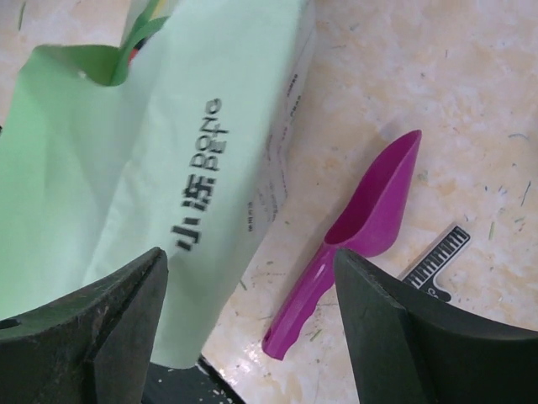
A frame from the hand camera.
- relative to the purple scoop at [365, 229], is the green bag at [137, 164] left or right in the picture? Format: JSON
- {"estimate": "left"}
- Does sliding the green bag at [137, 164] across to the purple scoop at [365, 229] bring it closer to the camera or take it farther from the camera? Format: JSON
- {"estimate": "farther"}
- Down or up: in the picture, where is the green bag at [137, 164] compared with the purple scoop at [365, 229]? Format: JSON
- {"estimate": "up"}
